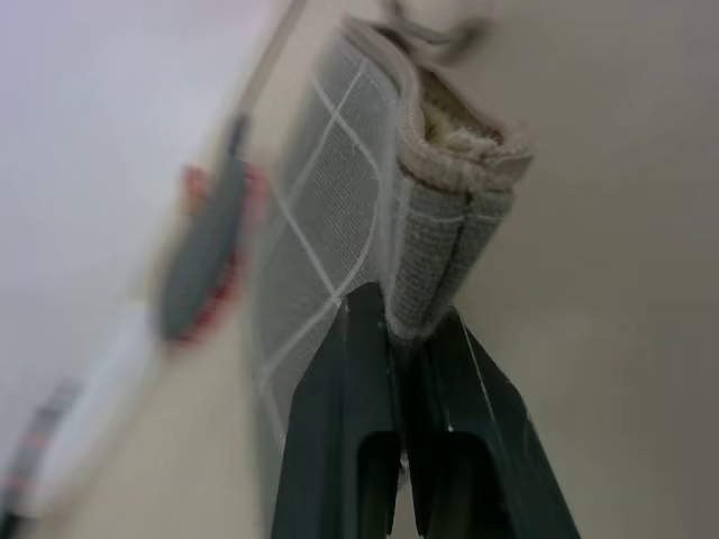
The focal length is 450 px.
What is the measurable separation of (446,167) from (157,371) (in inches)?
14.08

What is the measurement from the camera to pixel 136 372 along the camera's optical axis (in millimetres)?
364

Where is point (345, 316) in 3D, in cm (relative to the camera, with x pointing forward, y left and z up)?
(7.2, 0.2, -0.7)

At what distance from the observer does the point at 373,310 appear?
73 mm

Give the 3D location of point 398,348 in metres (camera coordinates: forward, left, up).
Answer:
(0.069, -0.006, -0.012)

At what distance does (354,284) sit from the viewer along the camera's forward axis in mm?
108

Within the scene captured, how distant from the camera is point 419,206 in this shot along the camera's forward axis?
0.058 meters

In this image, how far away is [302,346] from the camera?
12.7 cm

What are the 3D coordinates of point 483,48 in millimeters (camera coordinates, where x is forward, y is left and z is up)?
(189, -54, 96)

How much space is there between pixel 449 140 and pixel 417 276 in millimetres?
21

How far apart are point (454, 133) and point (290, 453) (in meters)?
0.053

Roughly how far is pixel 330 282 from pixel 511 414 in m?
0.068

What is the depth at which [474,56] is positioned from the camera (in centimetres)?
19.1

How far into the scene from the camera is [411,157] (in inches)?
2.31

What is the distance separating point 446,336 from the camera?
0.068 m

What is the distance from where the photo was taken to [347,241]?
11.7cm
